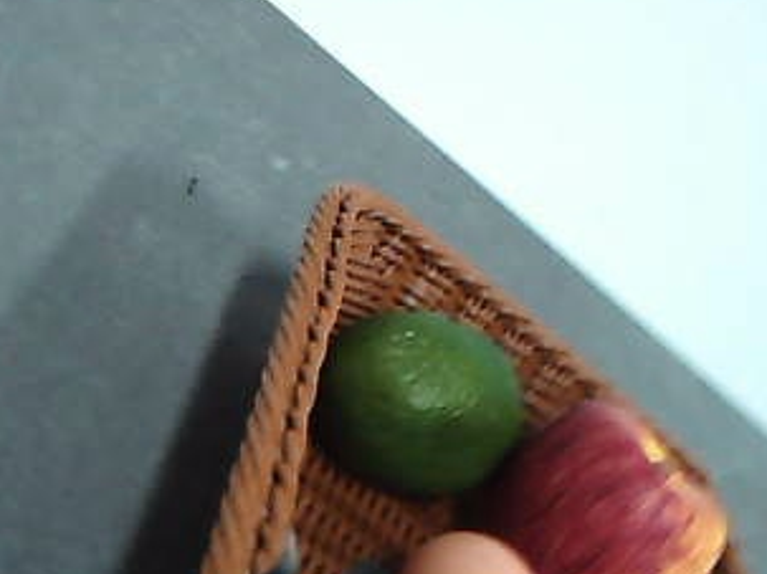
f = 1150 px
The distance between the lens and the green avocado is 35.0 cm.
